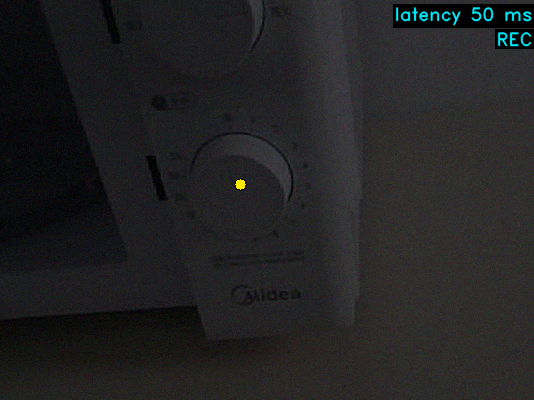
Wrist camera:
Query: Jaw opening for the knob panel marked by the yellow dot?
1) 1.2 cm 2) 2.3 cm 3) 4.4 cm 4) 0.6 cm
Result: 3
